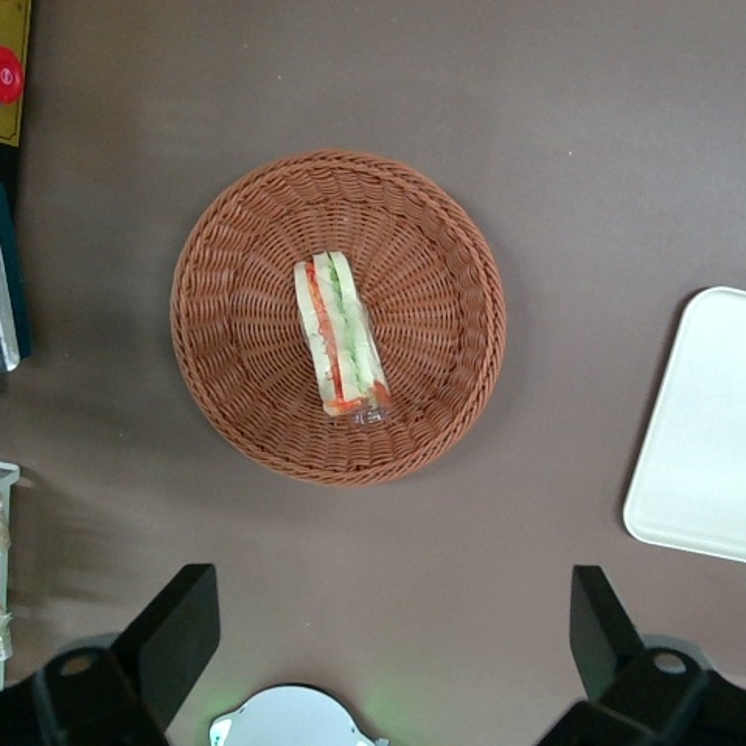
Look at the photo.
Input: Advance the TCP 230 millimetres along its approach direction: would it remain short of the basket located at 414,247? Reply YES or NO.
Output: YES.
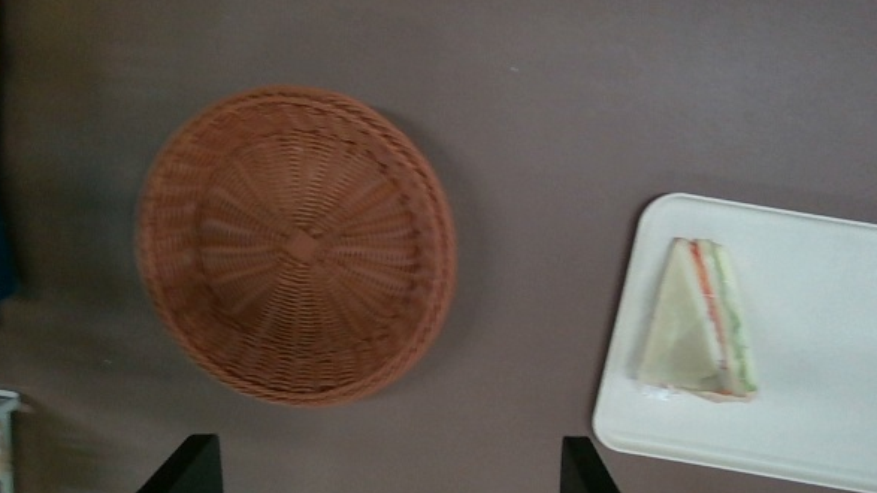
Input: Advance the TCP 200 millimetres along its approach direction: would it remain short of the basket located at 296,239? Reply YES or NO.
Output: YES.
